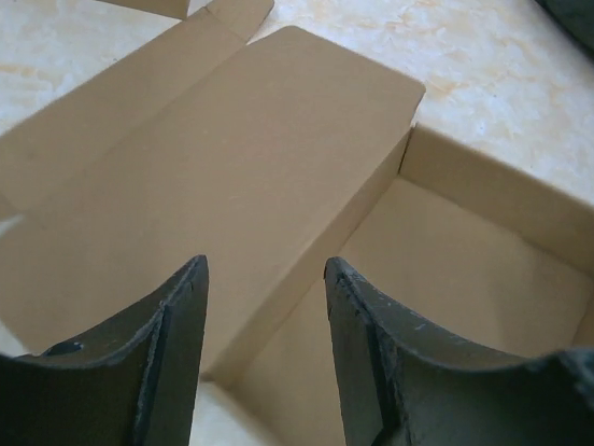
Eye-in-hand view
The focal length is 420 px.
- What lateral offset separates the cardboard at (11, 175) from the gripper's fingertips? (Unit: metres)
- It's 0.197 metres left.
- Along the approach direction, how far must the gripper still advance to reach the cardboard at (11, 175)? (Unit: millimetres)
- Approx. 142 millimetres.
